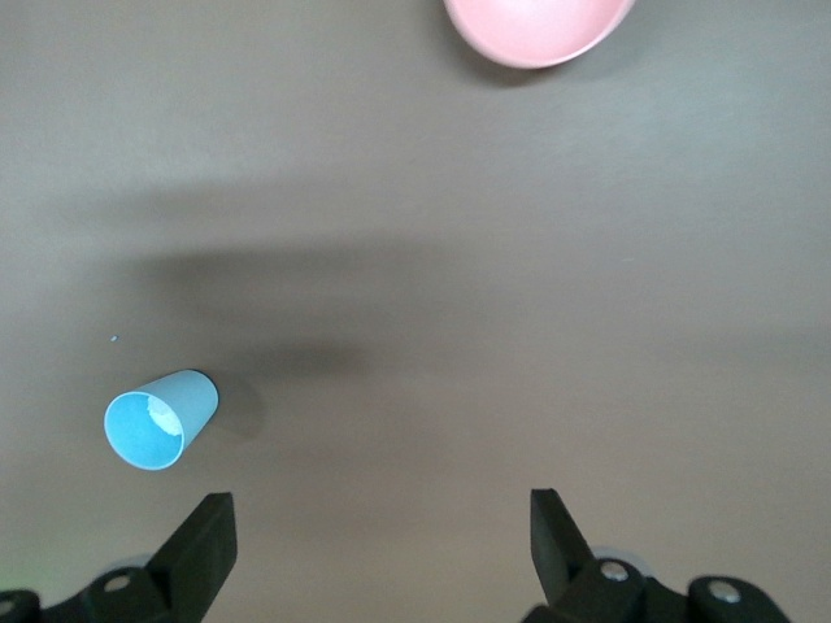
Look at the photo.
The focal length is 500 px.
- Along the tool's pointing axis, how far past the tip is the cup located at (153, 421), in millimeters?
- Around 333 mm
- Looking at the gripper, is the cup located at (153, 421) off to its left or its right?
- Left
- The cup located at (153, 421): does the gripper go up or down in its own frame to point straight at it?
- Down
